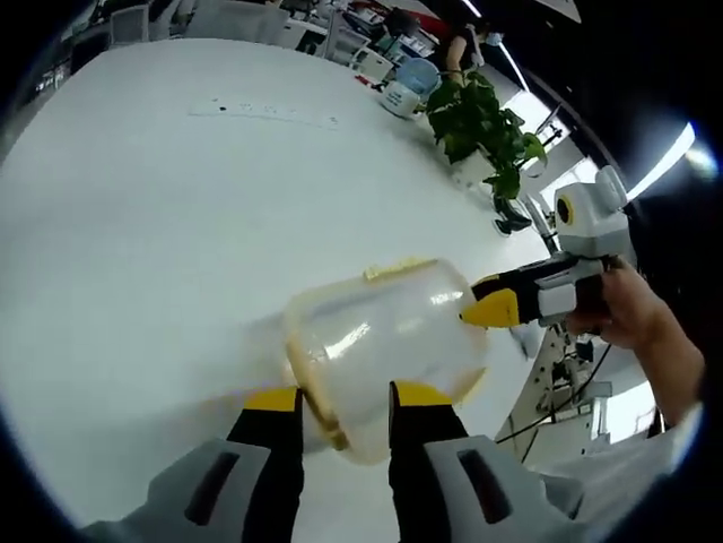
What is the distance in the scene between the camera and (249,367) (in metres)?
0.154

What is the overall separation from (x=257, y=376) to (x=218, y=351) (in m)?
0.034

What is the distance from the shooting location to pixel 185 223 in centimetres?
16.8

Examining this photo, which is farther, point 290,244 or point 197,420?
point 290,244

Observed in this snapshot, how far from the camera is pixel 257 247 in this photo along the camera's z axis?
7.86 inches

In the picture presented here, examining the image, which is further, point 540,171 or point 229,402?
point 540,171

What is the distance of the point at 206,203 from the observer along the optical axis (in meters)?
0.187

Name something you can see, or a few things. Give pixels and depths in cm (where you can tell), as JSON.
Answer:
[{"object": "potted plant", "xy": [486, 113], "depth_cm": 39.9}, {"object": "power strip", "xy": [266, 112], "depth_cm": 29.3}, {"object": "clear plastic food container", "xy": [384, 339]}, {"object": "yellow latch", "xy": [395, 269]}, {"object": "water jug", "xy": [407, 82]}, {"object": "white table", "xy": [170, 226], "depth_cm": 15.8}]

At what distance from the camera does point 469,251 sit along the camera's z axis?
0.424 meters

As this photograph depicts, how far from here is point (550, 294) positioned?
0.134m

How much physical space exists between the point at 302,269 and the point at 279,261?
0.022m

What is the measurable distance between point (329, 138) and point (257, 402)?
376 millimetres

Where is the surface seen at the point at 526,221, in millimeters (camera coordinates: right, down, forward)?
(601, -190, 678)

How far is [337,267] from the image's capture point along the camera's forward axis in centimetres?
23.8

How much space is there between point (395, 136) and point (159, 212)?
0.519 metres

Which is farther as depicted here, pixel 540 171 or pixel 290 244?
pixel 540 171

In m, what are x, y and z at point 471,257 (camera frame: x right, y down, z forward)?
(0.217, -0.033, 0.418)

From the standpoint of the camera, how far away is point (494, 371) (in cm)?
31.4
